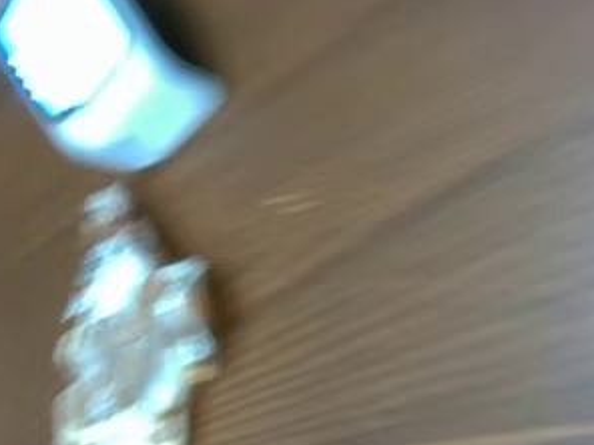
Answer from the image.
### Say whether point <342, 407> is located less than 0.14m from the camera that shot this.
No

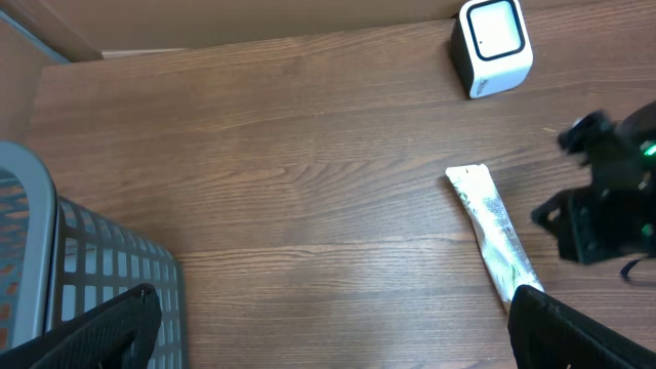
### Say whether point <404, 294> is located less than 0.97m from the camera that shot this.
Yes

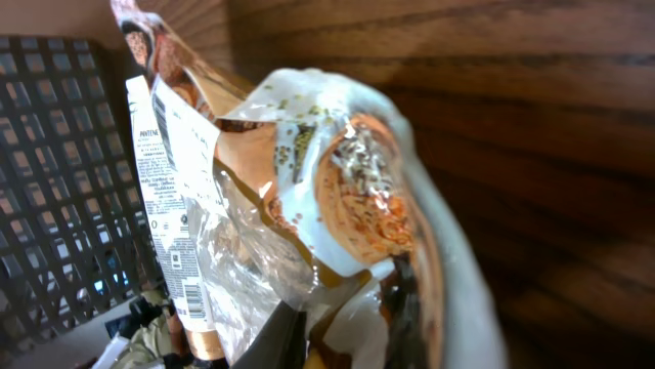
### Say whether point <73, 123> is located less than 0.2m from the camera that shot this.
No

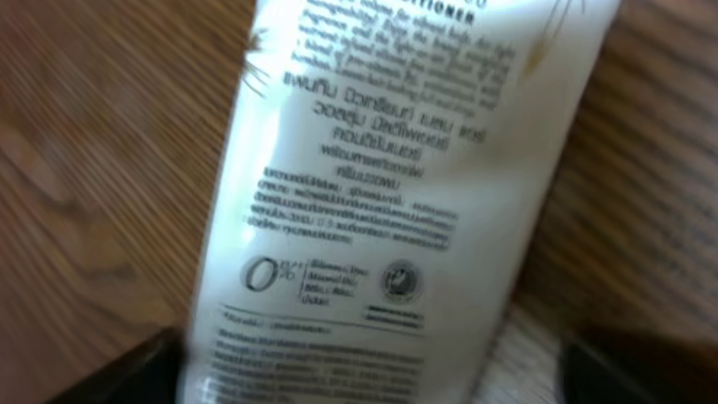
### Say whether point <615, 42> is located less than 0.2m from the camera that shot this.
Yes

